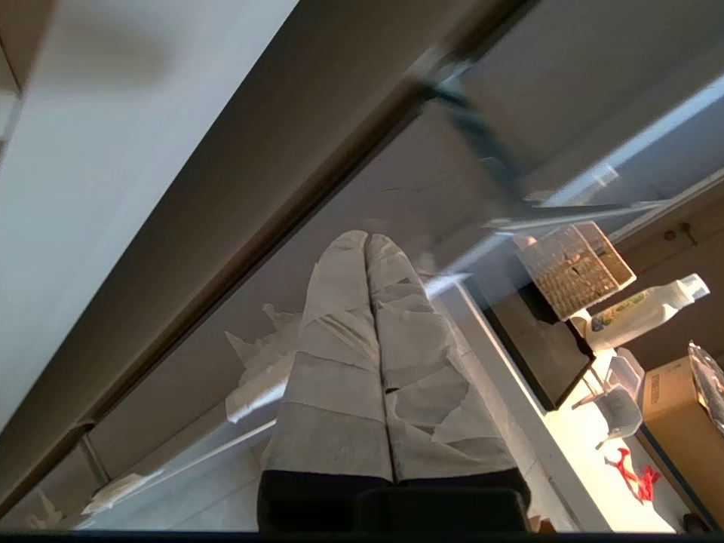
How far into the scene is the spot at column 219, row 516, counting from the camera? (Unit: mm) Approximately 1171 mm
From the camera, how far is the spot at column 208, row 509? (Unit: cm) Approximately 114.6 cm
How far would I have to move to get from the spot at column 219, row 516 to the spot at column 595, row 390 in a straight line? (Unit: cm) Approximately 90.4 cm
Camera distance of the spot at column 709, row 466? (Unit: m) Approximately 1.017 m
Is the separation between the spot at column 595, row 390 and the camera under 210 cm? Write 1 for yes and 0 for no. 1
